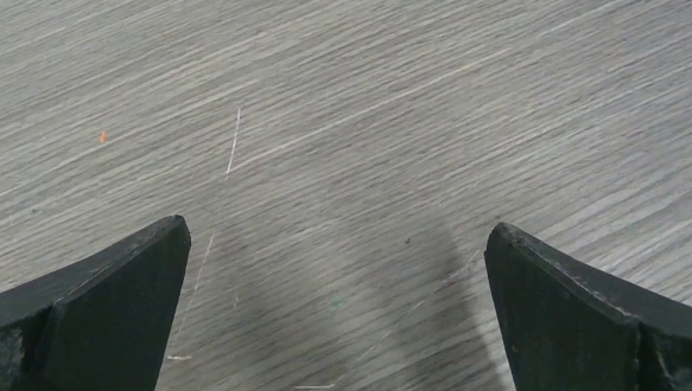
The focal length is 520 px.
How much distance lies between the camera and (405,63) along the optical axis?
0.208m

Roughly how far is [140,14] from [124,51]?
2.0cm

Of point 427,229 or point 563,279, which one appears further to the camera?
point 427,229

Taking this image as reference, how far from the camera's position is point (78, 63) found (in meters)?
0.217

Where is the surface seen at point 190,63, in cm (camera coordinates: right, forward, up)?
(-6.5, 21.4, 5.6)

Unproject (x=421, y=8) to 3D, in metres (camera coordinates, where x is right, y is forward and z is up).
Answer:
(0.033, 0.217, 0.080)

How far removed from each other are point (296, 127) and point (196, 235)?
0.056 meters

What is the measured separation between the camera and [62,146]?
20.4 centimetres

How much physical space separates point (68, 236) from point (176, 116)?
0.061m

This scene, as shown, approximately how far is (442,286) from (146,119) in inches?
5.22

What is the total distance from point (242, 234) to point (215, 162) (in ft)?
0.102

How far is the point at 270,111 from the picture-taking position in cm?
20.4

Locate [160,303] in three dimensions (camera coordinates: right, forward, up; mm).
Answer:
(-47, 131, -27)

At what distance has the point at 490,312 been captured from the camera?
17.5 centimetres

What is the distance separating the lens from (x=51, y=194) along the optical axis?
7.77 inches

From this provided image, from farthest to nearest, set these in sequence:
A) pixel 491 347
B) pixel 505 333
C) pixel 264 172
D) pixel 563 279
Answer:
pixel 264 172, pixel 491 347, pixel 505 333, pixel 563 279

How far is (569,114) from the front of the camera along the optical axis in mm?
197

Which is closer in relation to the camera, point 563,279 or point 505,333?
point 563,279

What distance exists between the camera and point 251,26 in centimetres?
21.8

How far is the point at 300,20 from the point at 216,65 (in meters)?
0.041

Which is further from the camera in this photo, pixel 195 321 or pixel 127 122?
pixel 127 122

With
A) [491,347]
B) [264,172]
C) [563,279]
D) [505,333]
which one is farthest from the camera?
[264,172]

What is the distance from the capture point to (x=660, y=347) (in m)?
0.069
